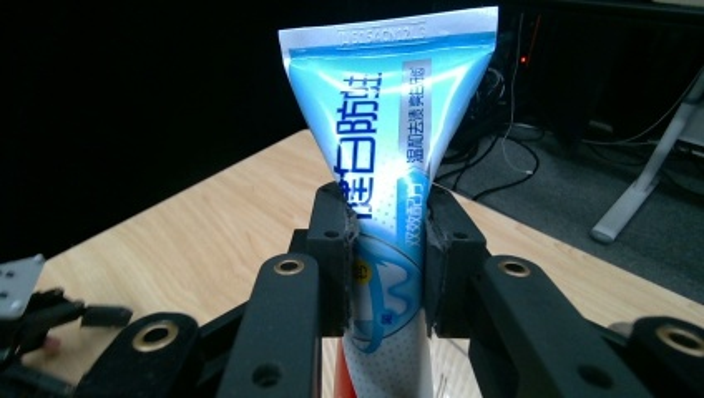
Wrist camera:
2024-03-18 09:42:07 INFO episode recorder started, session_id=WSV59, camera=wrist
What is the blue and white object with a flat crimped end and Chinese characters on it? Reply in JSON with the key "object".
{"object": "toothpaste tube"}
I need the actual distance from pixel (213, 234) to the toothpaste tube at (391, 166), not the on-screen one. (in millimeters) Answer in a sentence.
As the crow flies, pixel (213, 234) to the toothpaste tube at (391, 166) is 417 millimetres.
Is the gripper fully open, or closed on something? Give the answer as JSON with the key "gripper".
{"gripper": "closed on something"}
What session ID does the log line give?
The session ID in the log line is WSV59.
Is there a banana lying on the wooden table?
No, there is no banana on the table.
